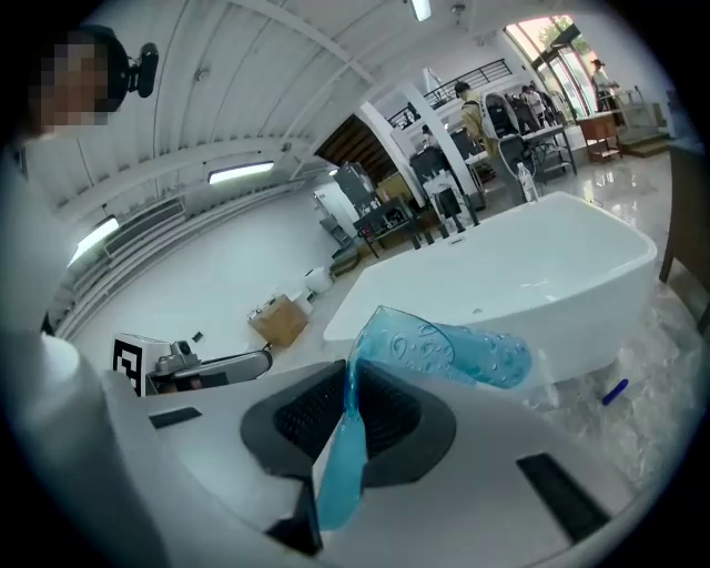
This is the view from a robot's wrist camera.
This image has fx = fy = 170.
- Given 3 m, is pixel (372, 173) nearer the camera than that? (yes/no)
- no
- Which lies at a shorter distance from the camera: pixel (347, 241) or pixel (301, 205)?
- pixel (301, 205)
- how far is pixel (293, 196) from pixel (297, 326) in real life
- about 3.39 m
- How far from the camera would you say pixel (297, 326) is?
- about 2.59 m
